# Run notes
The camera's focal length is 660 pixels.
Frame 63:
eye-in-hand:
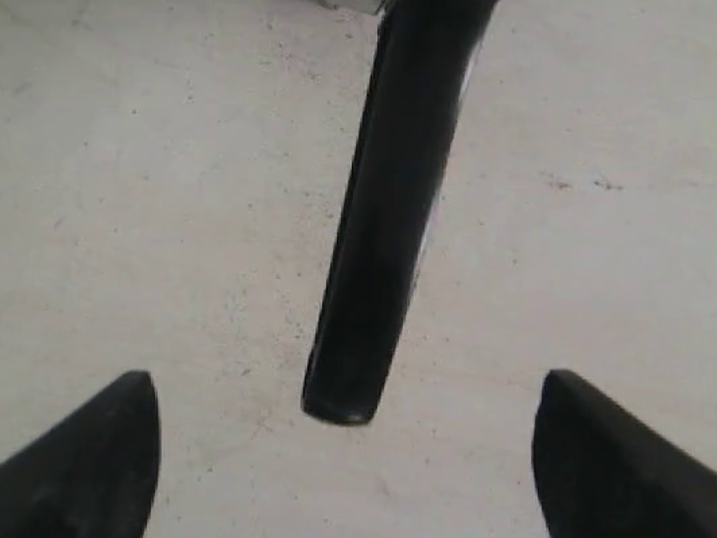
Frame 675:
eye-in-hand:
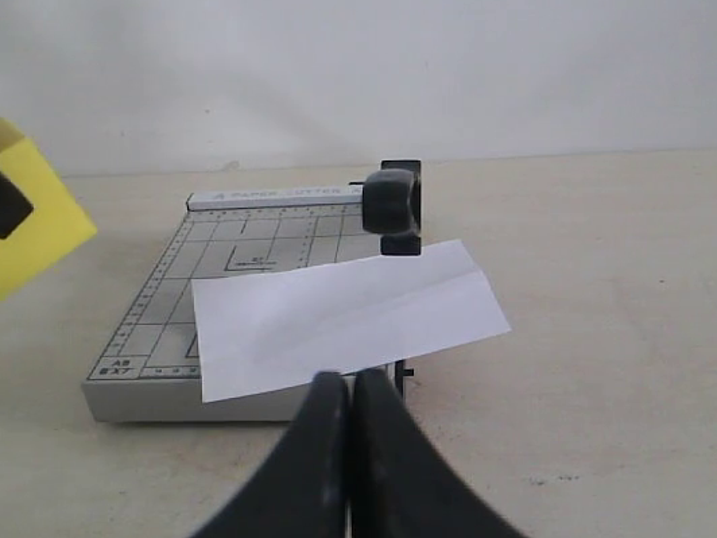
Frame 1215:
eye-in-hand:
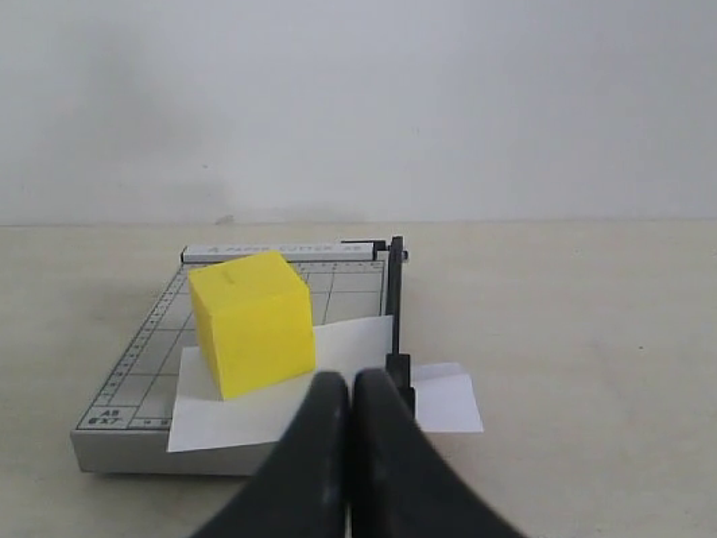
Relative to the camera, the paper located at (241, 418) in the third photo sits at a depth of 387 mm.
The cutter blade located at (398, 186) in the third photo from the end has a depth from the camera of 95 mm.
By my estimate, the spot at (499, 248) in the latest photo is 638 mm from the camera.
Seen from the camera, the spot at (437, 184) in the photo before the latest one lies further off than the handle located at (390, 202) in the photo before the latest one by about 396 mm.
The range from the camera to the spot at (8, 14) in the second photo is 629 mm.
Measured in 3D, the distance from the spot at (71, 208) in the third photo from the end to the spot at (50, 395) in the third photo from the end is 62 mm.
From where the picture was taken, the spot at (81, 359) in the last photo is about 517 mm away.
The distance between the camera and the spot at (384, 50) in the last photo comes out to 613 mm.
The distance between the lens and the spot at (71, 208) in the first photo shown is 209 mm.
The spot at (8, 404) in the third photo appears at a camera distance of 475 mm.
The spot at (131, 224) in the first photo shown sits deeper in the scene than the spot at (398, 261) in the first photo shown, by 113 mm.
